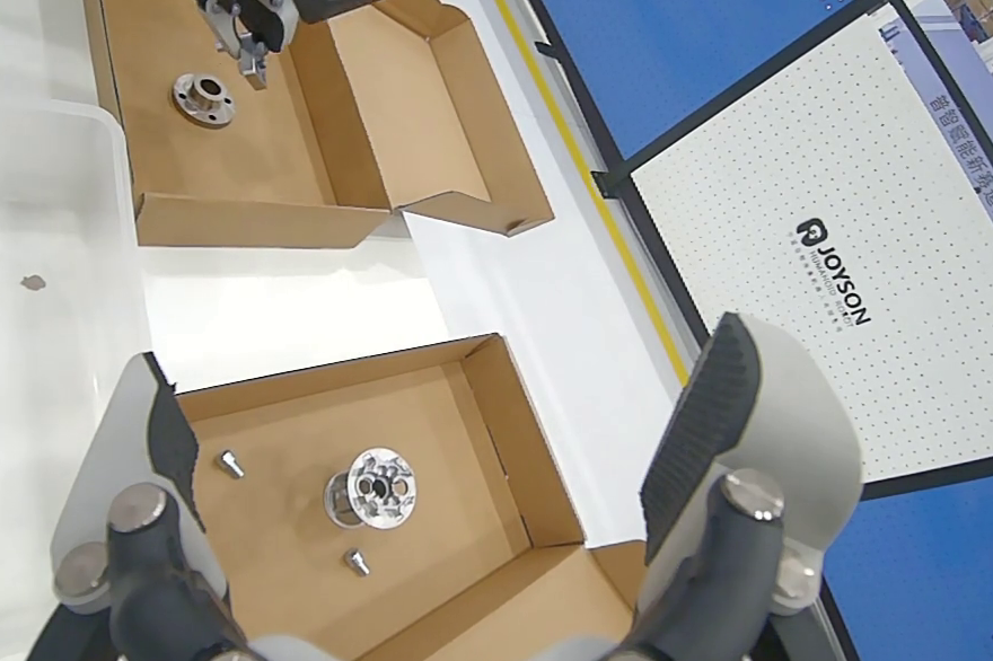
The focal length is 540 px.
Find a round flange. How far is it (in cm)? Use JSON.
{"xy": [203, 98], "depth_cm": 47.3}
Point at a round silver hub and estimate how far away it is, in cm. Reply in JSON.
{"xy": [371, 487], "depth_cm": 38.6}
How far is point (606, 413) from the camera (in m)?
1.701
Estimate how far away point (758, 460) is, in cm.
8.1
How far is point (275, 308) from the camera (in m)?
0.449
